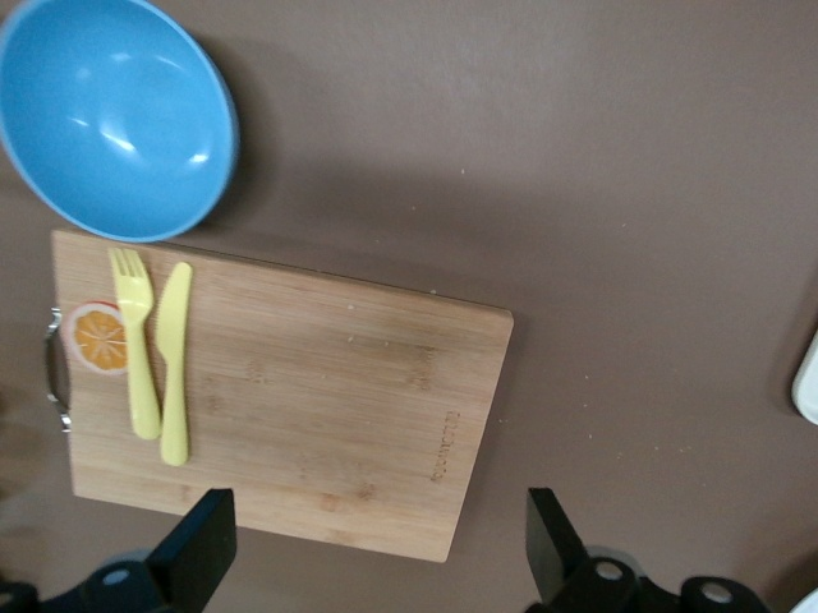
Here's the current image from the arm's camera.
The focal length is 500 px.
Input: What's the forward offset of the orange from the fingertips along the tool axis?
Output: approximately 20.2 centimetres
Input: Horizontal and vertical move so the jaws point at the orange?
Output: 22.5 centimetres to the left; 3.0 centimetres up
